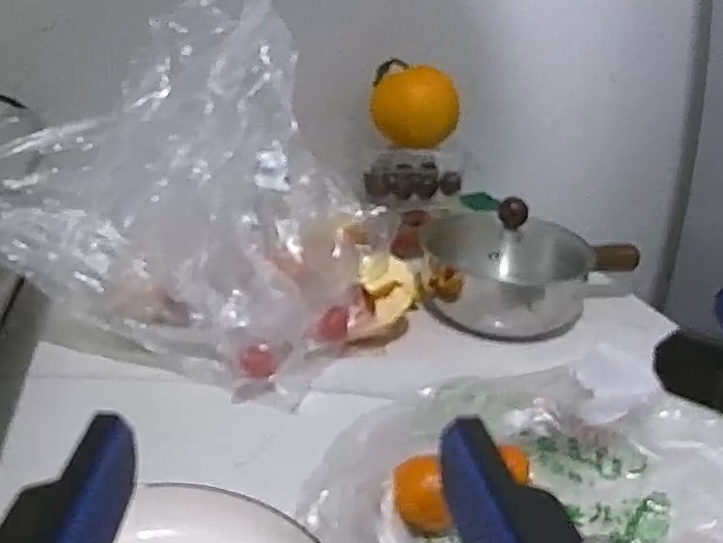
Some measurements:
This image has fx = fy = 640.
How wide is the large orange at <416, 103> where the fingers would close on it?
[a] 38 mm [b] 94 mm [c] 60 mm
b

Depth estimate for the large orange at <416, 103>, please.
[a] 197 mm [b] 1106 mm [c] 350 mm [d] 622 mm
d

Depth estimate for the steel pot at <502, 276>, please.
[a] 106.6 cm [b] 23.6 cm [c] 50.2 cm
c

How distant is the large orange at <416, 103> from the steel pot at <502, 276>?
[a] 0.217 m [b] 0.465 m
a

